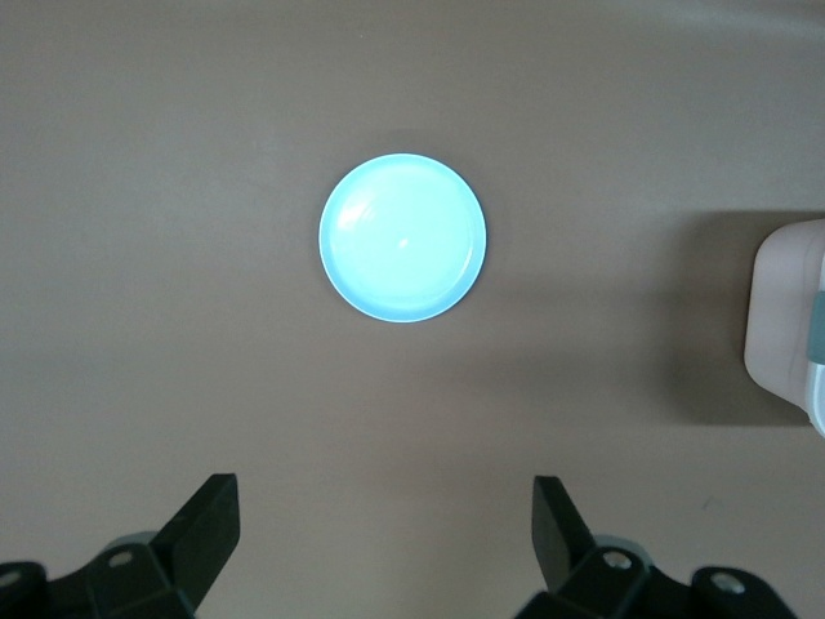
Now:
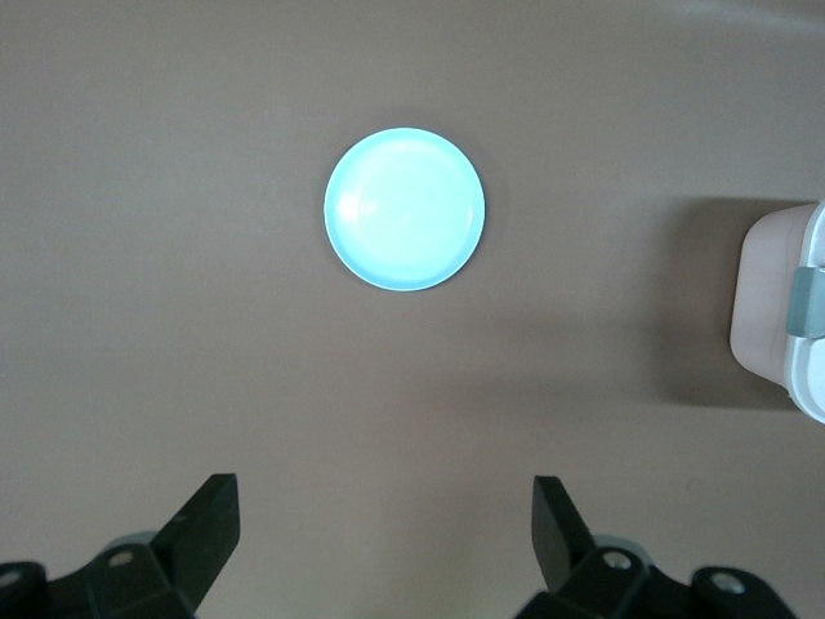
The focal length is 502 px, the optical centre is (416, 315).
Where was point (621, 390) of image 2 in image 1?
[634, 411]
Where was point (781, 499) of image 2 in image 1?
[802, 515]
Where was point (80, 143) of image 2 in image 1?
[63, 181]
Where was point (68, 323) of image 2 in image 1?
[62, 366]
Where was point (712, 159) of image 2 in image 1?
[721, 170]
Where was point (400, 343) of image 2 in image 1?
[403, 373]
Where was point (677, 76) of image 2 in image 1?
[682, 85]
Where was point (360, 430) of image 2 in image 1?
[366, 462]
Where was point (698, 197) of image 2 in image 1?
[707, 211]
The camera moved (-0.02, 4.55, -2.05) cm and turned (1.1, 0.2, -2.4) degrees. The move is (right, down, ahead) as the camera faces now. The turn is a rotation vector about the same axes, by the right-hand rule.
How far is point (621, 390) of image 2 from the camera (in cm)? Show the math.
Match in image 1: (634, 411)
Lens distortion: small
With the camera's turn undone = (634, 411) rotated by (-1.1, -0.2, 2.4) degrees = (628, 430)
Disparity in y = 430 - 390 = 40 px
Pixels from centre = 430 - 315 = 115 px
Depth = (focal length * move down - pixels from centre * move ahead) / disparity = (502 * 4.55 - 115 * (-2.05)) / 40 = (2284.1 - (-235.75)) / 40 = 2519.85 / 40 = 63.0 cm
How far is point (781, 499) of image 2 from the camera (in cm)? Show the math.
Match in image 1: (802, 515)
Lens distortion: small
With the camera's turn undone = (802, 515) rotated by (-1.1, -0.2, 2.4) degrees = (793, 542)
Disparity in y = 542 - 499 = 43 px
Pixels from centre = 542 - 315 = 227 px
Depth = (focal length * move down - pixels from centre * move ahead) / disparity = (502 * 4.55 - 227 * (-2.05)) / 43 = (2284.1 - (-465.35)) / 43 = 2749.45 / 43 = 63.9 cm
